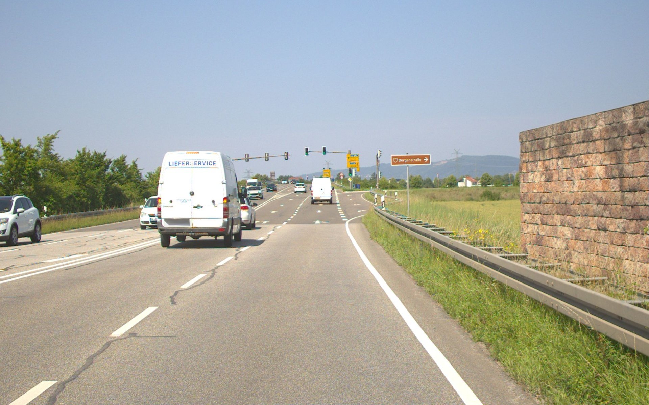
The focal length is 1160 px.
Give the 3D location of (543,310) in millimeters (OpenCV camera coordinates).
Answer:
(2155, 1093, 11319)

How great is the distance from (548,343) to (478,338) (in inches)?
83.1

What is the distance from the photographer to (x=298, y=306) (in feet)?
50.2

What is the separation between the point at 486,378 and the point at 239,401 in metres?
2.14

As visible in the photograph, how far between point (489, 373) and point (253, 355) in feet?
7.56

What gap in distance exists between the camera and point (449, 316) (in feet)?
46.1

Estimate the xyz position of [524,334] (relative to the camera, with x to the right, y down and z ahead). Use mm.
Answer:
(1948, 1305, 11167)

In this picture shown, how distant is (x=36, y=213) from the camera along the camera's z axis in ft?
130

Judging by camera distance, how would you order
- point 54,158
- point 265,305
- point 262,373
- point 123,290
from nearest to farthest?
point 262,373 < point 265,305 < point 123,290 < point 54,158

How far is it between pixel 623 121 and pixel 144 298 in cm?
712

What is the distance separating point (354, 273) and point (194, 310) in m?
6.78

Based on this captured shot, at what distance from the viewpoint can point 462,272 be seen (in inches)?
674

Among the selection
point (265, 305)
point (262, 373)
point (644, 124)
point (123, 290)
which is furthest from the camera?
point (123, 290)

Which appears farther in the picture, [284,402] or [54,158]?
[54,158]

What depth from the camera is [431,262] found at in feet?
71.8

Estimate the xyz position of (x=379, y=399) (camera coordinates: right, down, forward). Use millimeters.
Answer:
(417, 1466, 8505)

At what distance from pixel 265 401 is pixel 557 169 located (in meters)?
8.87

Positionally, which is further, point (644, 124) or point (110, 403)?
point (644, 124)

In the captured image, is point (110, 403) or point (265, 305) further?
point (265, 305)

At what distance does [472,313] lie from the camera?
44.1 feet

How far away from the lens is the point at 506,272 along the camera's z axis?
44.7 feet

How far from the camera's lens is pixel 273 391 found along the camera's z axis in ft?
28.7

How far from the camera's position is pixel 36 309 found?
14.9 meters
